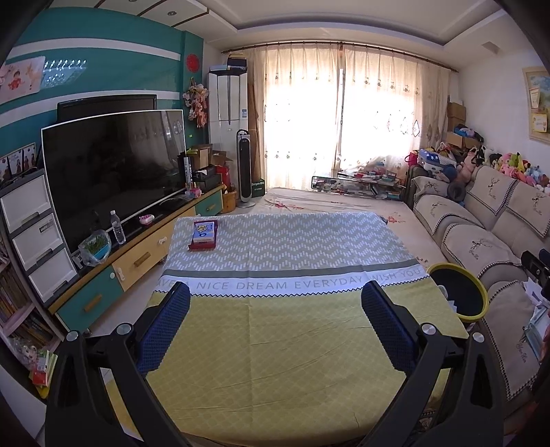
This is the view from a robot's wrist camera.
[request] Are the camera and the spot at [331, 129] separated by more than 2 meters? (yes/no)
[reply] yes
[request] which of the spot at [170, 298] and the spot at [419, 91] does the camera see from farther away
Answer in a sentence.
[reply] Given the spot at [170, 298] and the spot at [419, 91], the farther one from the lens is the spot at [419, 91].
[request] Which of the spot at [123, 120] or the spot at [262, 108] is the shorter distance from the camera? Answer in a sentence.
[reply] Between the spot at [123, 120] and the spot at [262, 108], the one that comes first in depth is the spot at [123, 120].
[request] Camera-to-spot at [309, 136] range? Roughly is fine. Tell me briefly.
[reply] The depth of the spot at [309, 136] is 2.7 meters.
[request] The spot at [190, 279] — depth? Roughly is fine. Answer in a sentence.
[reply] By my estimate, the spot at [190, 279] is 0.4 meters from the camera.
